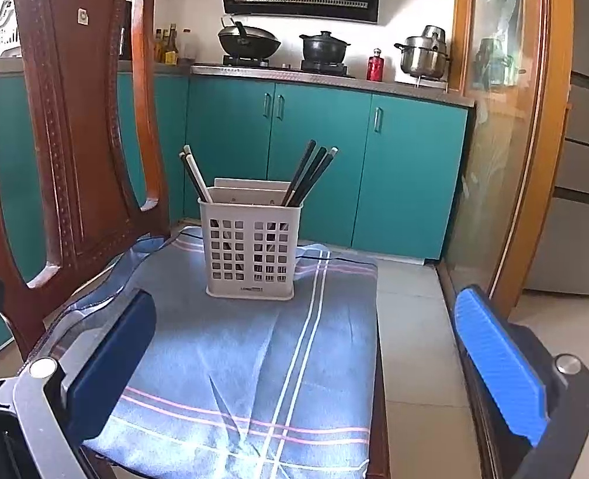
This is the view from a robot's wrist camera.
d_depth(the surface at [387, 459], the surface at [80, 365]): 0.223 metres
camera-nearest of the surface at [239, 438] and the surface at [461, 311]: The surface at [461, 311]
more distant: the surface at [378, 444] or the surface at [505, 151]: The surface at [505, 151]
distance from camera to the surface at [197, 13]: 1.832 metres
